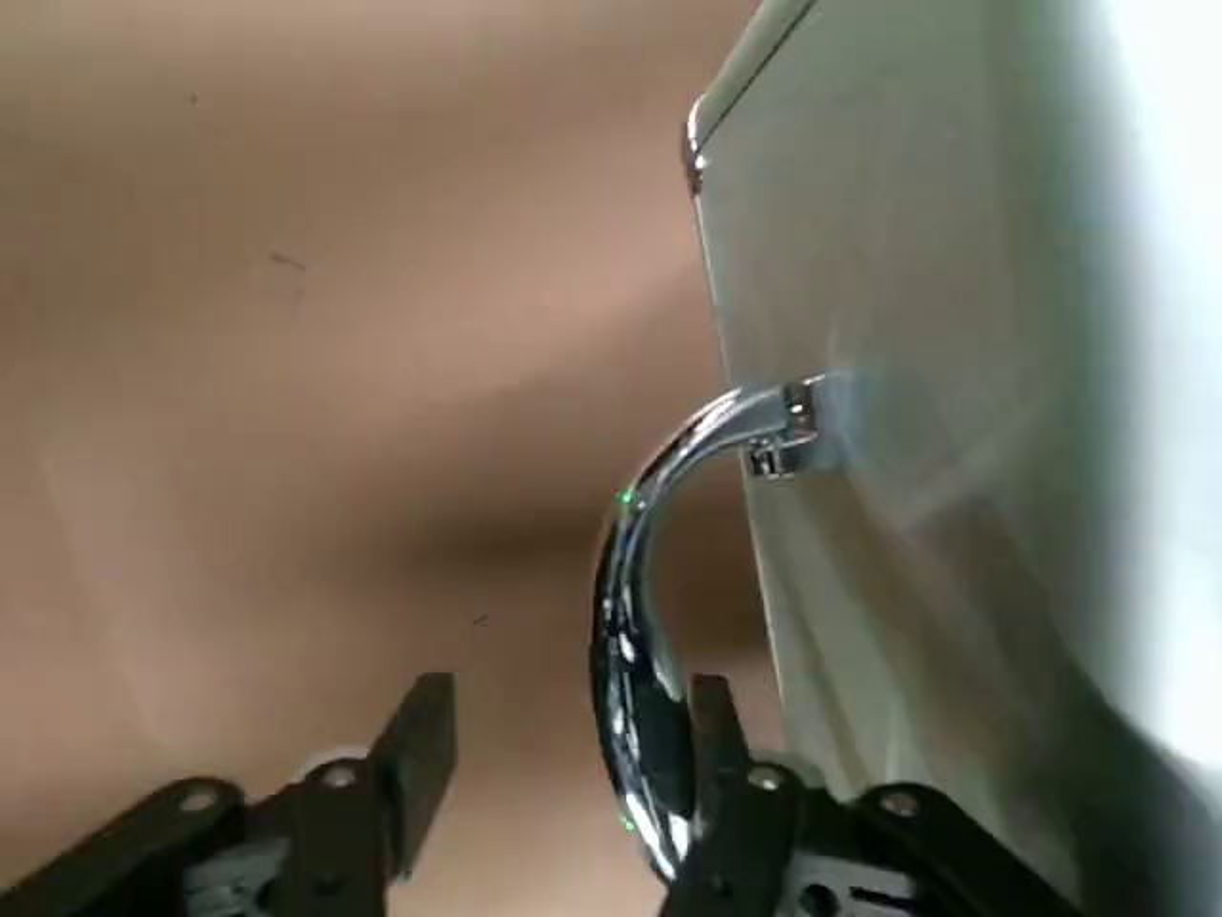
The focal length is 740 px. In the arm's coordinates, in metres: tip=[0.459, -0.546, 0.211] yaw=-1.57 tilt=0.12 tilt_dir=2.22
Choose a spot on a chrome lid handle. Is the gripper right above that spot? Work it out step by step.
Chrome lid handle: at (640, 610)
Spot straight below the gripper: (579, 694)
Gap right in the image ≈ 0.013 m
Gap up in the image ≈ 0.019 m
Image right, in the arm's axes = (cos(yaw), sin(yaw)) = (cos(-1.57), sin(-1.57)) = (0.001, -1.000)
Image up, in the arm's axes = (-sin(yaw), cos(yaw)) = (1.000, 0.001)
Move = gap right × image right + gap up × image up = 0.013 × (0.001, -1.000) + 0.019 × (1.000, 0.001) = (0.019, -0.013) m
New position = tip + move = (0.459, -0.546) + (0.019, -0.013) = (0.478, -0.559) m
Distance to move = √(0.019² + (-0.013)²) = 0.023 m
Lined up (within 0.02 m)? 0.023 ≥ 0.02, so no
